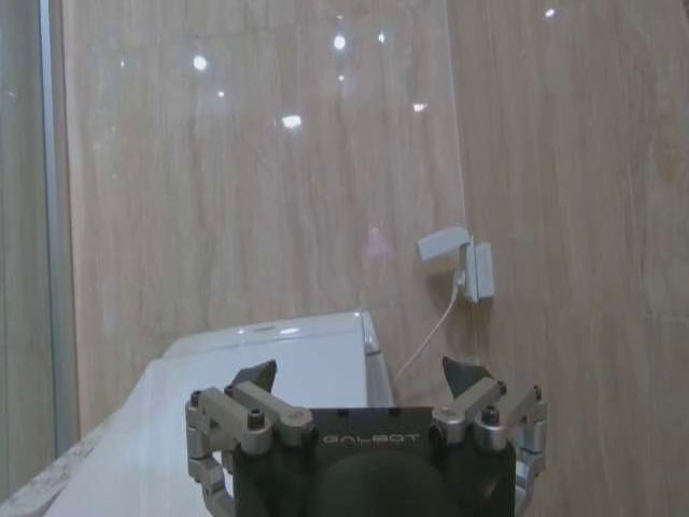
- Which would the camera see as farther away: point (311, 235) or point (518, 277)? Answer in a sentence.
- Point (311, 235) lies farther out.
- I'd like the distance from the camera to point (407, 329). Tell me briefly.
- Maybe 0.885 metres.
- What's the z-distance of point (209, 204) from the camera? Tell me briefly.
- Maybe 0.926 metres.
- is the camera less than 2 metres away from point (378, 30)
- Yes.
- From this vantage point, how far off is point (186, 44)? Answer in a sentence.
- I'd estimate 0.955 metres.
- what's the real distance point (209, 204) to point (518, 277)
Tell me briefly.
- Around 0.754 metres.
- Check whether the distance from the camera to point (272, 107) is below 0.4 metres.
- No.
